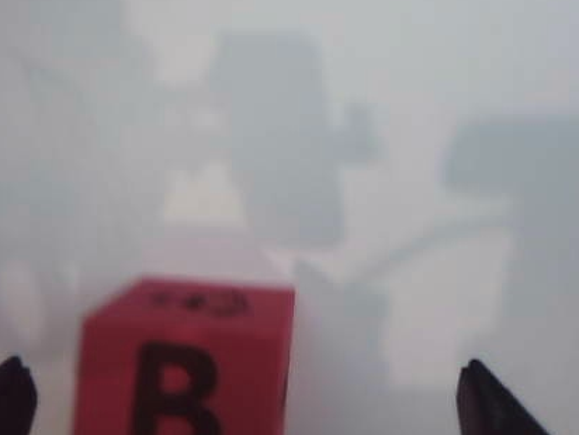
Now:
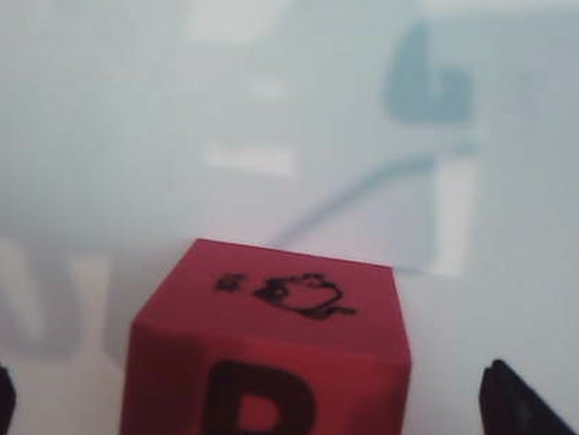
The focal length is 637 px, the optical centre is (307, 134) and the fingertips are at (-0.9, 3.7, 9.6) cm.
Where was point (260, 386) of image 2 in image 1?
[178, 358]
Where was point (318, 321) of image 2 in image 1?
[224, 317]
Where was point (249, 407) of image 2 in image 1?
[171, 374]
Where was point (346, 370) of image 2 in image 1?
[237, 342]
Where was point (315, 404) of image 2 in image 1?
[216, 371]
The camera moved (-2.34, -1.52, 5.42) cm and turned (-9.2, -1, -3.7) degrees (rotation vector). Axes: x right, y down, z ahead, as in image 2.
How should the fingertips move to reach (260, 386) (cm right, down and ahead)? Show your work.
In image 1: (178, 358)
Lens distortion: small
Corrected for the turn = (178, 358) rotated by (9.2, 1, 3.7) degrees = (184, 240)
Parallax in y = 240 − 386 = -146 px
Pixels from centre = 240 − 134 = 106 px
Depth = (focal length × move down − pixels from centre × move ahead) / parallax = (637 × (-1.52) − 106 × 5.42) / (-146) = (-968.24 − 574.52) / (-146) = -1542.76 / (-146) = 10.6 cm
Right of the camera = (x − centre x) × depth / focal length = (260 − 307) × 10.6 / 637 = -0.8 cm
Down from the camera = (y − centre y) × depth / focal length = (386 − 134) × 10.6 / 637 = 4.2 cm
From the fingertips = (right, down, depth) − fingertips = (-0.8, 4.2, 10.6) − (-0.9, 3.7, 9.6) = (0.1, 0.5, 1.0) cm
If I closed now, would that point be between the fingertips? maybe
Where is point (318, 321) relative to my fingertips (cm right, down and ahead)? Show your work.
In image 1: (224, 317)
Lens distortion: small
Corrected for the turn = (224, 317) rotated by (9.2, 1, 3.7) degrees = (230, 205)
Parallax in y = 205 − 321 = -116 px
Pixels from centre = 205 − 134 = 71 px
Depth = (focal length × move down − pixels from centre × move ahead) / parallax = (637 × (-1.52) − 71 × 5.42) / (-116) = (-968.24 − 384.82) / (-116) = -1353.06 / (-116) = 11.7 cm
Right of the camera = (x − centre x) × depth / focal length = (318 − 307) × 11.7 / 637 = 0.2 cm
Down from the camera = (y − centre y) × depth / focal length = (321 − 134) × 11.7 / 637 = 3.4 cm
From the fingertips = (right, down, depth) − fingertips = (0.2, 3.4, 11.7) − (-0.9, 3.7, 9.6) = (1.1, -0.3, 2.1) cm
If I closed now, would that point be between the fingertips? no
